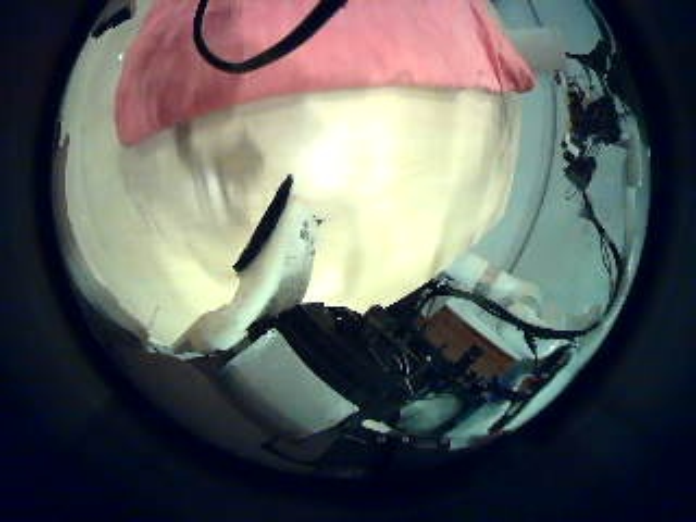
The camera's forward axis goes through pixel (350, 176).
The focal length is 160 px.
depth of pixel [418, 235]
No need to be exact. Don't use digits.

Nine inches.

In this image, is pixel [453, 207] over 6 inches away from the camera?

Yes.

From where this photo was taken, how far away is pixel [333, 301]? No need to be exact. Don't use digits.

Seven inches.

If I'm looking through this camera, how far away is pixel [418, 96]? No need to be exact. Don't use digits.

Six inches.

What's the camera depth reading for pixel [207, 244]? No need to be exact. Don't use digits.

Four inches.

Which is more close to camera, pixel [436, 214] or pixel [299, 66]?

Pixel [299, 66].

